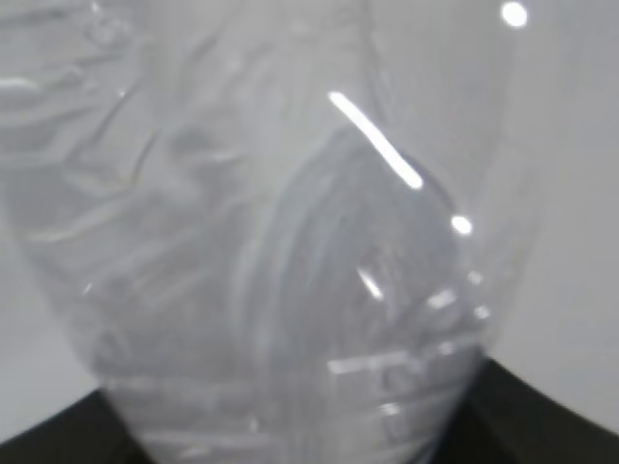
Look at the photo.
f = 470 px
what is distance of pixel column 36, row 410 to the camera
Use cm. About 29.6 cm.
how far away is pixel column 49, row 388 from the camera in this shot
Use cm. About 30.1 cm.
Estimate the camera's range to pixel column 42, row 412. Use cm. About 29.8 cm.
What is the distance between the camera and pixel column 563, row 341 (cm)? About 28.2 cm.
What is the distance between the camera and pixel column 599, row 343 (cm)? About 28.0 cm.
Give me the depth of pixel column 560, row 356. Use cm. About 27.9 cm.
